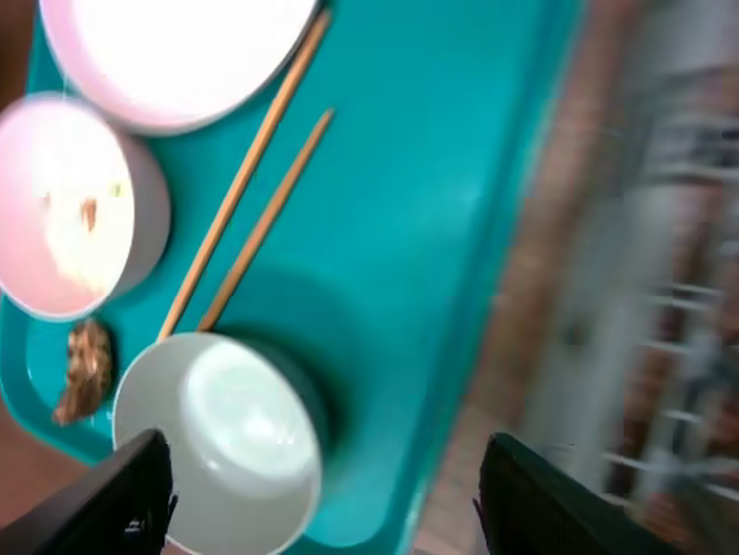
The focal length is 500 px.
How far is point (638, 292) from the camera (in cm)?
21.2
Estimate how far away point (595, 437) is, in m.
0.223
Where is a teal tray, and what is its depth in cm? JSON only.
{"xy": [367, 292], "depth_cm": 26.7}
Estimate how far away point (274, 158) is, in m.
0.279
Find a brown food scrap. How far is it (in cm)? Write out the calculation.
Pixel: (90, 347)
Edge pixels: (78, 420), (97, 323)
Size in the image = √((97 − 78)² + (420 − 323)²) = 99 px
True size ≈ 6.1 cm
Depth = focal length × true size / size in the image = 500 × 6.1 / 99 = 30.8 cm
